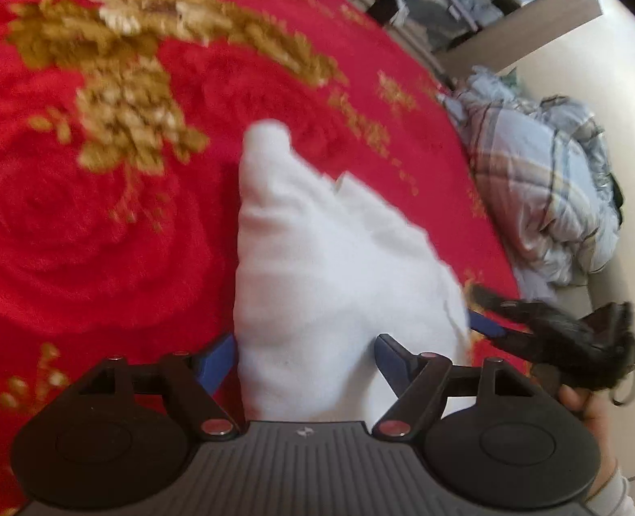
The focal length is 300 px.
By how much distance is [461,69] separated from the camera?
5.725ft

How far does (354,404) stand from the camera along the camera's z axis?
145 millimetres

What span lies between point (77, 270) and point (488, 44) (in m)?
2.55

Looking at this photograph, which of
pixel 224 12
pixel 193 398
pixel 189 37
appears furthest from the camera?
pixel 224 12

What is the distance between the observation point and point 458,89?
1.37 metres

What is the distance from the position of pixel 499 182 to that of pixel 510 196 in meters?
0.07

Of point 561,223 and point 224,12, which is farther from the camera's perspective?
point 561,223

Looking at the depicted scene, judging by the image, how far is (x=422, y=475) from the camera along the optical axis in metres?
0.04

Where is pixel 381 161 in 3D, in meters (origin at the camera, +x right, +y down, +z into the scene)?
(0.095, -0.143, 0.425)

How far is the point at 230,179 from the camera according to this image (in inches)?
8.81

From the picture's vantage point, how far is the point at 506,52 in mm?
1550

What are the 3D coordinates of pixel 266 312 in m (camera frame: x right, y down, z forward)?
(-0.026, 0.028, 0.149)

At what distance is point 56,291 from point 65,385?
50mm

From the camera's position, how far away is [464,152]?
103.1 centimetres

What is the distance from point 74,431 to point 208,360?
0.06 meters

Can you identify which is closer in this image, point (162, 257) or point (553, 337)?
point (162, 257)

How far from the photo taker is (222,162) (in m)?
0.23

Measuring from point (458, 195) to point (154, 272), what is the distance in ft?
2.37

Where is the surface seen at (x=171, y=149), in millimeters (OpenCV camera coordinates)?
(-108, -82, 196)

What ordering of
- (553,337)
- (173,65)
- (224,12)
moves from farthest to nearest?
1. (224,12)
2. (173,65)
3. (553,337)

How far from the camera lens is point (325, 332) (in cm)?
14.9

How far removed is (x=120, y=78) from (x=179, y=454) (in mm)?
273

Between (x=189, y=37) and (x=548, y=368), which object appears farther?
(x=189, y=37)
